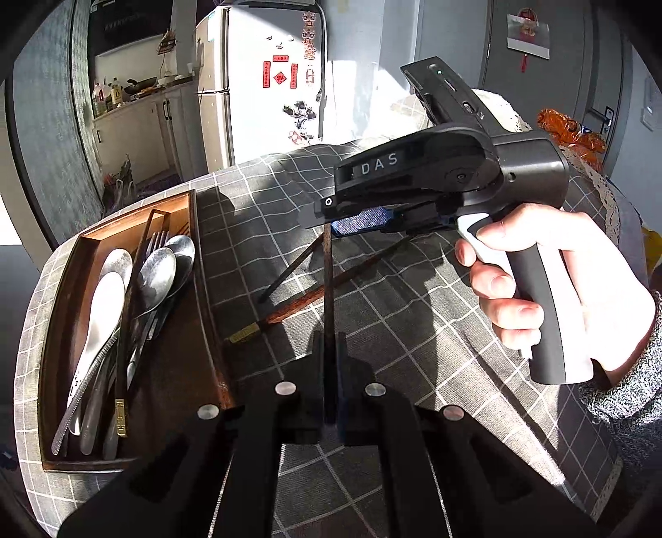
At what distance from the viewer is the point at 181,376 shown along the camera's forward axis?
0.130 m

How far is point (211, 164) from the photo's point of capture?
0.861m

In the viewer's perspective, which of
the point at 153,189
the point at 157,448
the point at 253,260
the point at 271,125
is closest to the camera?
the point at 157,448

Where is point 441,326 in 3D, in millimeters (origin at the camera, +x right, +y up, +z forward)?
(83, -38, 171)

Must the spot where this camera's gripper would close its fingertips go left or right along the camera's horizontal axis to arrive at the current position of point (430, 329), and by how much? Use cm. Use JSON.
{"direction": "right", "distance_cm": 7.4}

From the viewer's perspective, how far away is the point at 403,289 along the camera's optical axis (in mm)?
199

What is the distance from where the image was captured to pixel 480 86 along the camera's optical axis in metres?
0.935

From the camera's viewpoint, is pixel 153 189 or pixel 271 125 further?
pixel 153 189

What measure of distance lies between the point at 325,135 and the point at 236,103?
405 millimetres

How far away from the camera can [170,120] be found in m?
1.070

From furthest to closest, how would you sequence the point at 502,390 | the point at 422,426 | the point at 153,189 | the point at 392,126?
1. the point at 153,189
2. the point at 392,126
3. the point at 502,390
4. the point at 422,426

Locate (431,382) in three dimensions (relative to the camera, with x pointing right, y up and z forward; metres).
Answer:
(0.067, -0.070, 0.145)

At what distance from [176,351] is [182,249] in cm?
7.7

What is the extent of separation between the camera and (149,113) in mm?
1206

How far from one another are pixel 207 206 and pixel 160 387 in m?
0.224

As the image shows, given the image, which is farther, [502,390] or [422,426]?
[502,390]

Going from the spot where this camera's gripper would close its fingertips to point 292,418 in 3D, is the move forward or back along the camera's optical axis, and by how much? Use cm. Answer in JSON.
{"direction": "back", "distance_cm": 6.4}

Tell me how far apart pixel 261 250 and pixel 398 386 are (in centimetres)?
16.1

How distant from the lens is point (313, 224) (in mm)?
176

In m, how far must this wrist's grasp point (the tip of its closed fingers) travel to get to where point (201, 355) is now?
0.084

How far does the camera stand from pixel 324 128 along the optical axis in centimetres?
89.8

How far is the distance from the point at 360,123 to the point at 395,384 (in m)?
0.881

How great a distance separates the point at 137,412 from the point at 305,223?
0.178 m

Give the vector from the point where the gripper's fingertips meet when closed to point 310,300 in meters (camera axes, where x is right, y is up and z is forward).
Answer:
(-0.013, 0.016, 0.057)

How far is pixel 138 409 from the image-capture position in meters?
0.108

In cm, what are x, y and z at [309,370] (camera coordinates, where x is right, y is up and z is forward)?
(-0.7, -3.5, 8.9)

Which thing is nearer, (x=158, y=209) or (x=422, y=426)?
(x=422, y=426)
